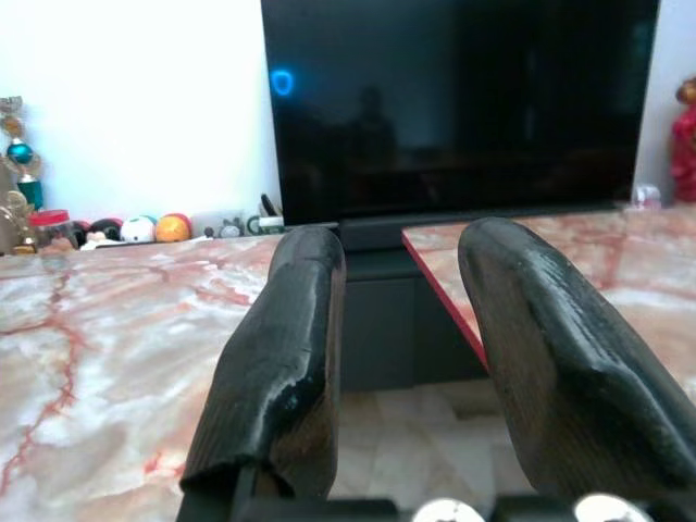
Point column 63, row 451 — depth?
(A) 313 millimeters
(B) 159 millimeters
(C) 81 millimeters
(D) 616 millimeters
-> A
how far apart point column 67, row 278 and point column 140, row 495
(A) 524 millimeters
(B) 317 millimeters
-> A
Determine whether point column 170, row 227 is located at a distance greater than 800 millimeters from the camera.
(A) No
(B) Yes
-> B
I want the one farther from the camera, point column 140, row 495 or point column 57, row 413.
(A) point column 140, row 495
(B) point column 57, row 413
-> B
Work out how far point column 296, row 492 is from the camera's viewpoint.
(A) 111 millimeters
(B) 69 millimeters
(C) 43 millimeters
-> B
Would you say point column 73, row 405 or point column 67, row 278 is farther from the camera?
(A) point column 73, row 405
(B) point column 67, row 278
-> B
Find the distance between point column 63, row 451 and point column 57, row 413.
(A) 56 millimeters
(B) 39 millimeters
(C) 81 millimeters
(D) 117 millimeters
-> A
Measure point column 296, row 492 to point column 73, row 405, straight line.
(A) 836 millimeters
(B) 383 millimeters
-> B
